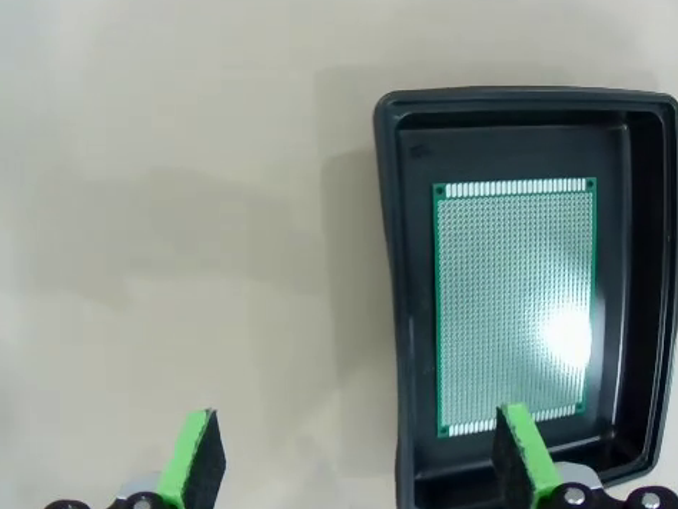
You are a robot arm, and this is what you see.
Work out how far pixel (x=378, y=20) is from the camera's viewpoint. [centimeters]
about 20.0 cm
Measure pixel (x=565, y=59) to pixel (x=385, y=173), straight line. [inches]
about 4.3 in
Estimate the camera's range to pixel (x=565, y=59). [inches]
about 8.1 in
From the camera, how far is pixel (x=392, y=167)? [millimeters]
about 181 mm
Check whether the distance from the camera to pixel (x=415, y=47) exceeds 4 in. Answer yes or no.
yes
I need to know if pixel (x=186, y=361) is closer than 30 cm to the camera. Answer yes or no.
yes
